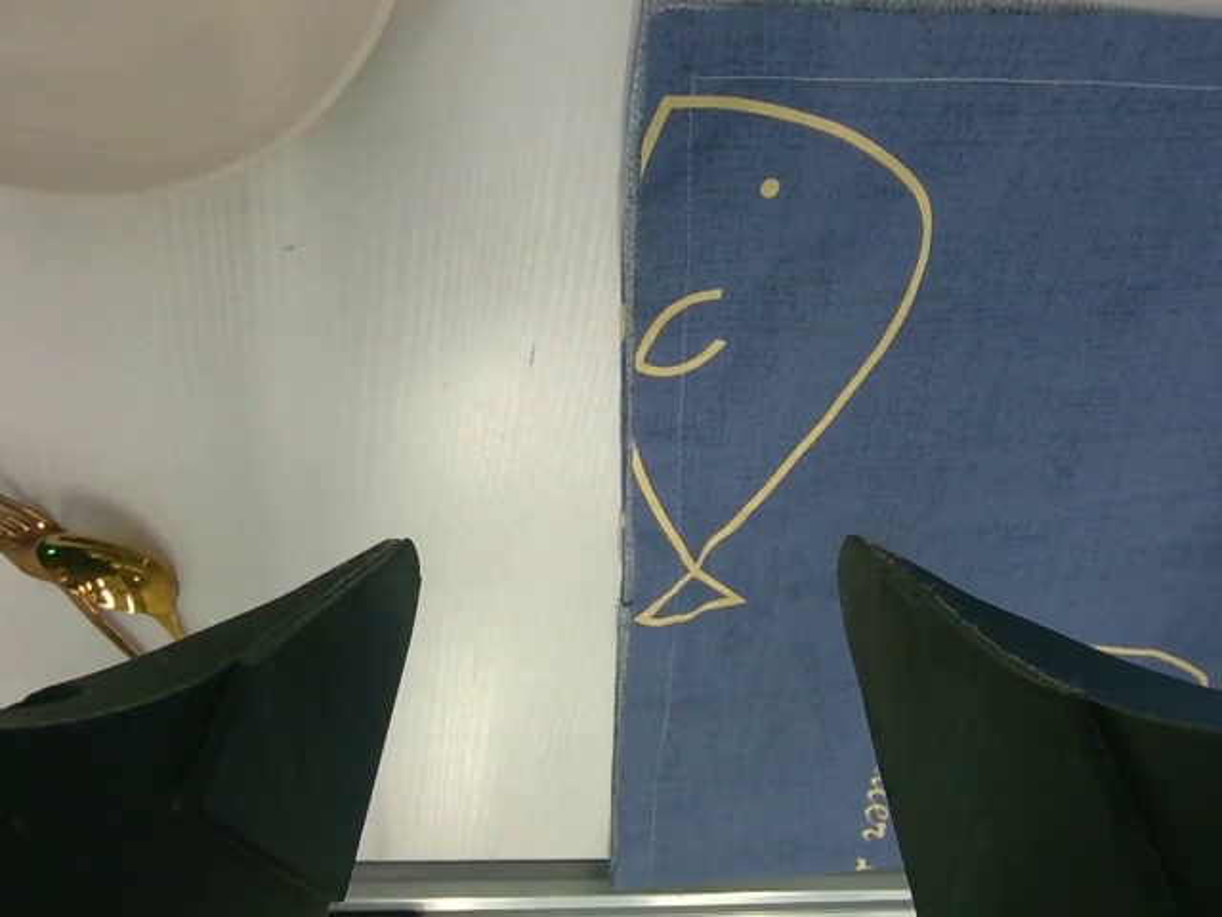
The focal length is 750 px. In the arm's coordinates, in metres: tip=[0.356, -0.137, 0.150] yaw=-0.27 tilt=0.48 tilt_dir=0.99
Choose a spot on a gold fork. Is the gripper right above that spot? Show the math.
Gold fork: pixel (23, 524)
Going straight down, the gripper lands at: (571, 367)
Error right in the image ~ -0.201 m
Error up in the image ~ -0.048 m
Image right, in the arm's axes = (cos(yaw), sin(yaw)) = (cos(-0.27), sin(-0.27)) = (0.964, -0.267)
Image up, in the arm's axes = (-sin(yaw), cos(yaw)) = (0.267, 0.964)
Move = error right * image right + error up * image up = -0.201 * (0.964, -0.267) + (-0.048) * (0.267, 0.964) = (-0.207, 0.007) m
Target = tip + move = (0.356, -0.137) + (-0.207, 0.007) = (0.149, -0.130) m
Length of the move = sqrt((-0.207)**2 + 0.007**2) = 0.207 m
Lined up (within 0.02 m)? 0.207 >= 0.02, so no
